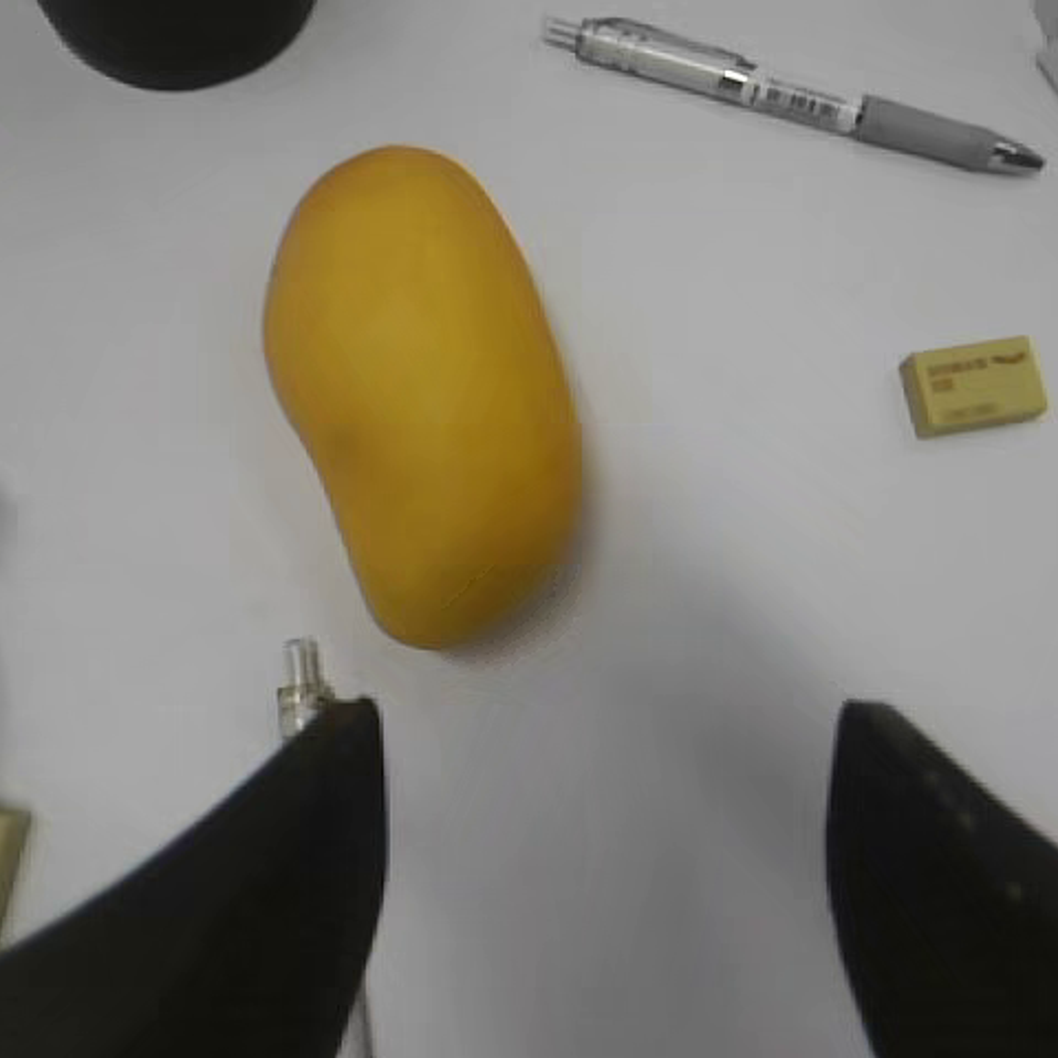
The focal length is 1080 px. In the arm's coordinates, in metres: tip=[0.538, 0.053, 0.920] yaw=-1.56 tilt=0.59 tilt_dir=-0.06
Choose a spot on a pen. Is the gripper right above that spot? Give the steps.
Pen: pixel (622, 45)
Spot straight below the gripper: (565, 770)
Gap right in the picture ≈ 0.013 m
Gap up in the picture ≈ 0.193 m
Picture right, in the arm's axes = (cos(yaw), sin(yaw)) = (cos(-1.56), sin(-1.56)) = (0.011, -1.000)
Picture up, in the arm's axes = (-sin(yaw), cos(yaw)) = (1.000, 0.011)
Move = gap right × picture right + gap up × picture up = 0.013 × (0.011, -1.000) + 0.193 × (1.000, 0.011) = (0.193, -0.011) m
New position = tip + move = (0.538, 0.053) + (0.193, -0.011) = (0.731, 0.042) m
Length of the move = √(0.193² + (-0.011)²) = 0.193 m
Lined up (within 0.02 m)? 0.193 ≥ 0.02, so no
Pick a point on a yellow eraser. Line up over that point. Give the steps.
Yellow eraser: pixel (966, 386)
Spot straight below the gripper: (565, 770)
Gap right in the picture ≈ 0.101 m
Gap up in the picture ≈ 0.096 m
Picture right, in the arm's axes = (cos(yaw), sin(yaw)) = (cos(-1.56), sin(-1.56)) = (0.011, -1.000)
Picture up, in the arm's axes = (-sin(yaw), cos(yaw)) = (1.000, 0.011)
Move = gap right × picture right + gap up × picture up = 0.101 × (0.011, -1.000) + 0.096 × (1.000, 0.011) = (0.097, -0.100) m
New position = tip + move = (0.538, 0.053) + (0.097, -0.100) = (0.635, -0.047) m
Length of the move = √(0.097² + (-0.100)²) = 0.139 m
Lined up before moving (within 0.02 m)? 0.139 ≥ 0.02, so no
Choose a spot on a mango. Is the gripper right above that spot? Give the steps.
Mango: pixel (417, 373)
Spot straight below the gripper: (565, 770)
Gap right in the picture ≈ -0.034 m
Gap up in the picture ≈ 0.081 m
Picture right, in the arm's axes = (cos(yaw), sin(yaw)) = (cos(-1.56), sin(-1.56)) = (0.011, -1.000)
Picture up, in the arm's axes = (-sin(yaw), cos(yaw)) = (1.000, 0.011)
Move = gap right × picture right + gap up × picture up = -0.034 × (0.011, -1.000) + 0.081 × (1.000, 0.011) = (0.081, 0.035) m
New position = tip + move = (0.538, 0.053) + (0.081, 0.035) = (0.619, 0.088) m
Length of the move = √(0.081² + 0.035²) = 0.088 m
Lined up (within 0.02 m)? 0.088 ≥ 0.02, so no
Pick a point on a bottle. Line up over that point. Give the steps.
Bottle: pixel (144, 42)
Spot straight below the gripper: (565, 770)
Gap right in the picture ≈ -0.112 m
Gap up in the picture ≈ 0.183 m
Picture right, in the arm's axes = (cos(yaw), sin(yaw)) = (cos(-1.56), sin(-1.56)) = (0.011, -1.000)
Picture up, in the arm's axes = (-sin(yaw), cos(yaw)) = (1.000, 0.011)
Move = gap right × picture right + gap up × picture up = -0.112 × (0.011, -1.000) + 0.183 × (1.000, 0.011) = (0.182, 0.114) m
New position = tip + move = (0.538, 0.053) + (0.182, 0.114) = (0.720, 0.167) m
Length of the move = √(0.182² + 0.114²) = 0.215 m
Lined up before moving (within 0.02 m)? 0.215 ≥ 0.02, so no
